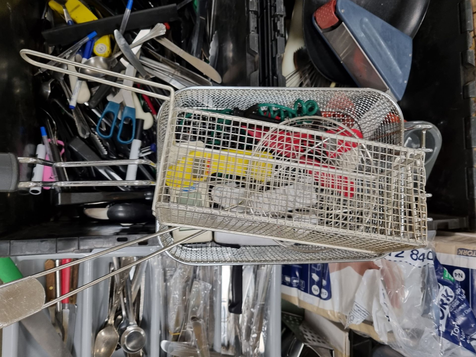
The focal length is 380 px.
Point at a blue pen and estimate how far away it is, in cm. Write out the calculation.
Position in the image: (78, 80)
Edge pixels: (71, 108), (91, 39)
Span in the image = √((91 - 71)² + (108 - 39)²) = 72 px
Real span ≈ 12.7 cm
Depth = focal length · real span / span in the image = 380 · 12.7 / 72 = 67.0 cm
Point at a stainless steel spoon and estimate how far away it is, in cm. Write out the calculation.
Position in the image: (113, 59)
Edge pixels: (82, 73), (165, 27)
Span in the image = √((165 - 82)² + (73 - 27)²) = 95 px
Real span ≈ 16.8 cm
Depth = focal length · real span / span in the image = 380 · 16.8 / 95 = 67.2 cm
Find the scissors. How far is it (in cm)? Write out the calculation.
Position in the image: (119, 100)
Edge pixels: (110, 138), (141, 30)
Span in the image = √((141 - 110)² + (138 - 30)²) = 112 px
Real span ≈ 20.4 cm
Depth = focal length · real span / span in the image = 380 · 20.4 / 112 = 69.2 cm
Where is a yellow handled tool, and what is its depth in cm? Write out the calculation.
Position in the image: (218, 165)
Edge pixels: (167, 172), (270, 162)
Span in the image = √((270 - 167)² + (172 - 162)²) = 103 px
Real span ≈ 14.1 cm
Depth = focal length · real span / span in the image = 380 · 14.1 / 103 = 52.0 cm
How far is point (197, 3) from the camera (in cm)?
70.7
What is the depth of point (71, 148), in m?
0.682
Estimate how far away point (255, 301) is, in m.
0.752
